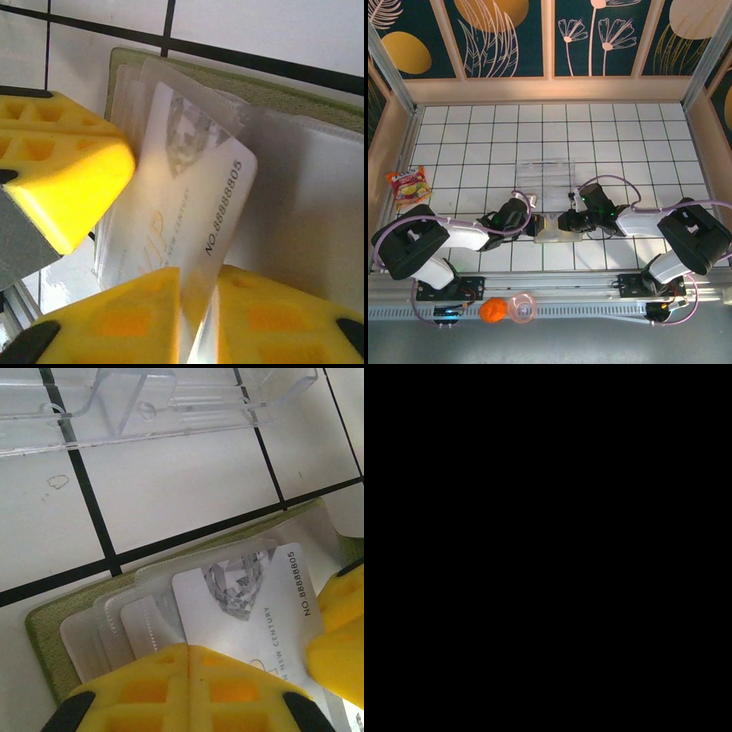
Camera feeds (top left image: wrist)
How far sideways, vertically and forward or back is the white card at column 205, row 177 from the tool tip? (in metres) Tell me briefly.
Approximately 0.002 metres right, 0.026 metres up and 0.012 metres forward.

